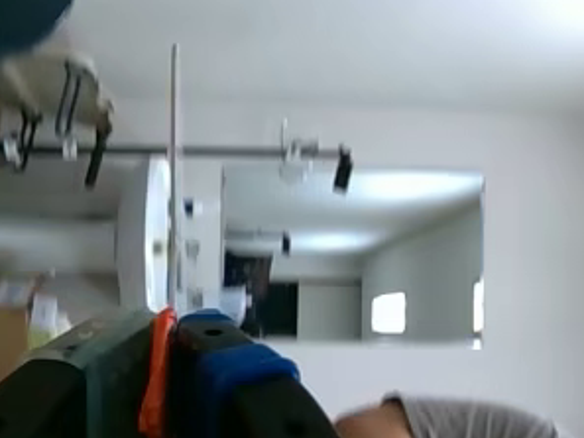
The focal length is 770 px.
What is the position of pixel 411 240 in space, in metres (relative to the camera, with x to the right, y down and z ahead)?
(0.420, 0.082, 2.769)

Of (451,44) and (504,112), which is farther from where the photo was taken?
(504,112)

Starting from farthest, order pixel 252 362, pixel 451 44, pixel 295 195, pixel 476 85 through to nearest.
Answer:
pixel 295 195 > pixel 476 85 > pixel 451 44 > pixel 252 362

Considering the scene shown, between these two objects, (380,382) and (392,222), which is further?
(392,222)

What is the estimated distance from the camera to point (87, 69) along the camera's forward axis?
6.356ft

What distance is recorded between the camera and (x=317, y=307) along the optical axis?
270.3cm

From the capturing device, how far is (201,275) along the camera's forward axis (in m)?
2.46

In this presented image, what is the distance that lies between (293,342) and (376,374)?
0.939 feet

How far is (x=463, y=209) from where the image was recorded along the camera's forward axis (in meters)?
2.64

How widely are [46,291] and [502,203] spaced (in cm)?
146.2

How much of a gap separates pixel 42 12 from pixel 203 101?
2019mm

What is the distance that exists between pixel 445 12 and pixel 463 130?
0.71 meters

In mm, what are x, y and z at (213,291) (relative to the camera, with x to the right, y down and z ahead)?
(-254, 236, 2462)

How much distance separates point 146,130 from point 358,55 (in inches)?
29.02

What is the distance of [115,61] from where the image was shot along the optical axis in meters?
2.22

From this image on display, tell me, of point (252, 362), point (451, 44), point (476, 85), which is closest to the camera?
point (252, 362)

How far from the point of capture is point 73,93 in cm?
191.7

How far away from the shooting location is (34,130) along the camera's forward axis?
231.9cm

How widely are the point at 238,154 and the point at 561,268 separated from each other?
125.6 centimetres

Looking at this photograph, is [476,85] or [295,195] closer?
[476,85]

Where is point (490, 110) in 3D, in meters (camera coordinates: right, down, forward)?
(0.635, -0.341, 2.581)

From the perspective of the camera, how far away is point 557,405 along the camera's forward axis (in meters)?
2.47

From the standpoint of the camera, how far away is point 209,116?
2546 mm
